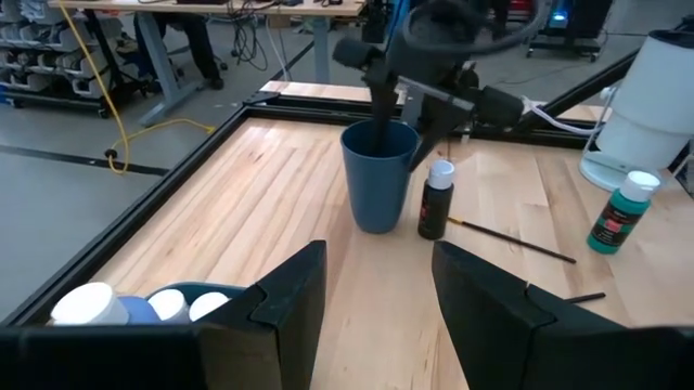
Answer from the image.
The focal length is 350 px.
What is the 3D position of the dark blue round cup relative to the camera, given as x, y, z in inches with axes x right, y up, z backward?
[1.1, 1.0, -14.3]
